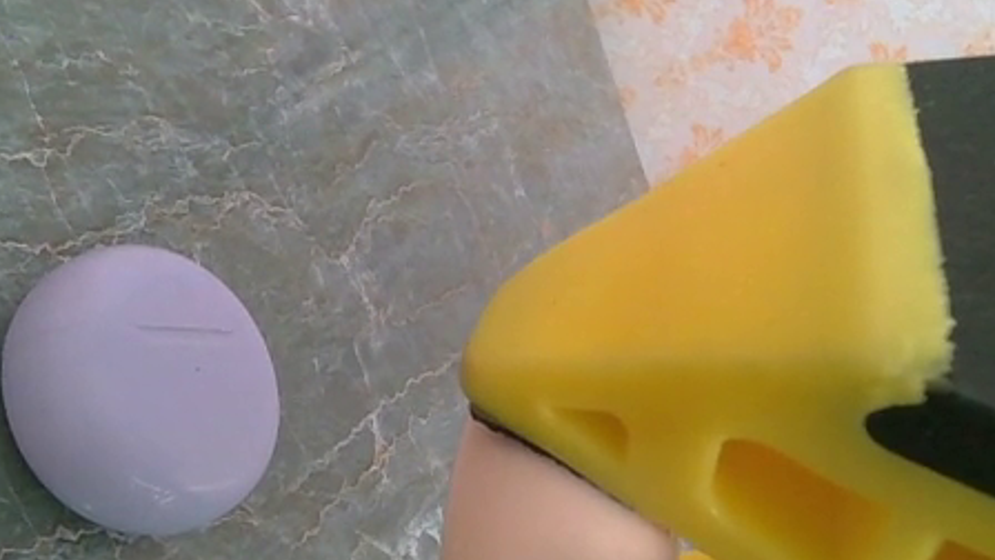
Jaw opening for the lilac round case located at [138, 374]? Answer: Around 4.7 cm, I'd say.
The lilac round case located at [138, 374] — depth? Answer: Its depth is about 13.6 cm.
